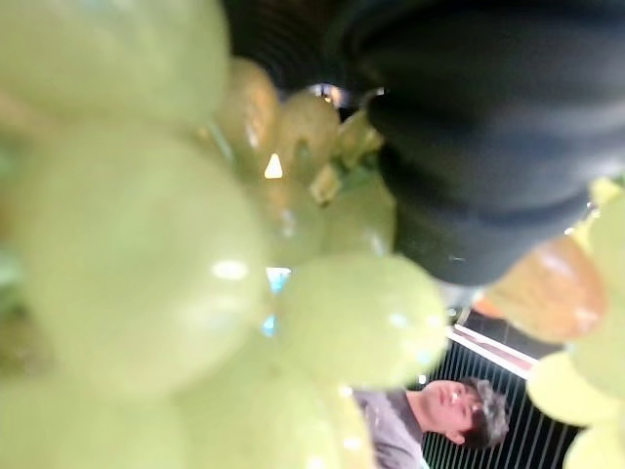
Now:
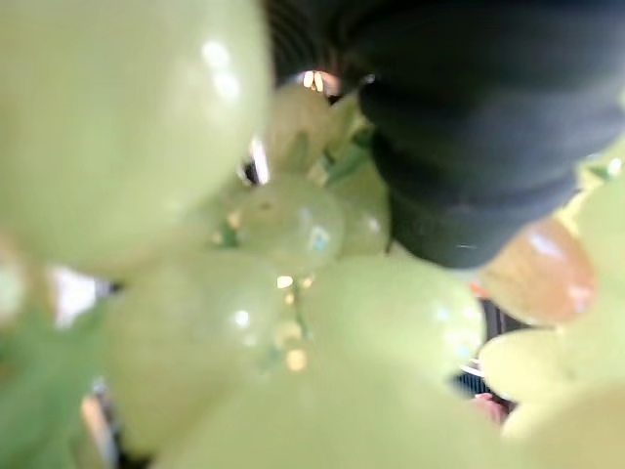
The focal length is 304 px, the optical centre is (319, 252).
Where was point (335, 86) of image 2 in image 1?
moved
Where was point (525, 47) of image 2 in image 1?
on the gripper
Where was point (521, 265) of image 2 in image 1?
moved
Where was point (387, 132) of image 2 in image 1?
on the gripper
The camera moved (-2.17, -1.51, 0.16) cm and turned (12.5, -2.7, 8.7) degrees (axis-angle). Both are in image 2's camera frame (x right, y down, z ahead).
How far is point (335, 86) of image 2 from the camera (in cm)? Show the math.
Same point in image 1: it moved, so can't triangulate
Depth ≈ 7.4 cm
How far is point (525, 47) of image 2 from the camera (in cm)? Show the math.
Same point in image 1: it moves with the camera, so can't triangulate
Depth ≈ 4.1 cm
